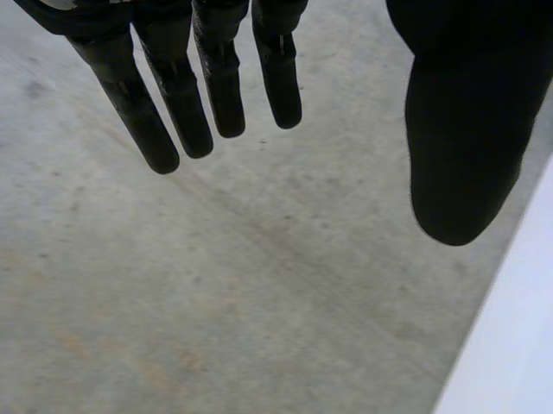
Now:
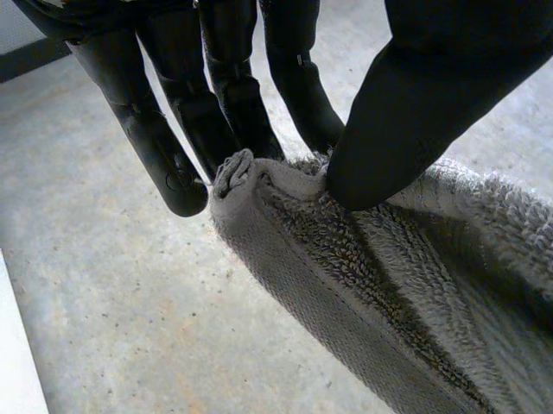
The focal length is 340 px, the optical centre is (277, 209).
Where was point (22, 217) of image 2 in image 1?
out of view
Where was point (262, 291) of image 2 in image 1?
[114, 214]
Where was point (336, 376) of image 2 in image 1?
[201, 271]
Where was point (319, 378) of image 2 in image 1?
[186, 277]
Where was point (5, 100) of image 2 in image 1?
out of view
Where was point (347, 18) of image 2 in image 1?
out of view
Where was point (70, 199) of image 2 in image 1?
out of view
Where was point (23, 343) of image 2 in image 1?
out of view
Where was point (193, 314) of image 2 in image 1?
[43, 255]
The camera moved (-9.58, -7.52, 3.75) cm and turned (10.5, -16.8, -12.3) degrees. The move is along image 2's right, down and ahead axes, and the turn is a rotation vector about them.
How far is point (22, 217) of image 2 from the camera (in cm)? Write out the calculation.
In image 1: out of view, so can't triangulate
Depth ≈ 81.3 cm
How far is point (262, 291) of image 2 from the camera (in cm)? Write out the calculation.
In image 1: (114, 214)
Lens distortion: small
Corrected for the turn = (114, 214) rotated by (-10.5, 16.8, 12.3) degrees = (219, 252)
Parallax in x = 219 - 262 = -43 px
Pixels from centre = 219 - 277 = -58 px
Depth = (focal length × move right - pixels from centre × move ahead) / parallax = (340 × (-9.58) - (-58) × 3.75) / (-43) = (-3257.2 - (-217.5)) / (-43) = -3039.7 / (-43) = 70.7 cm
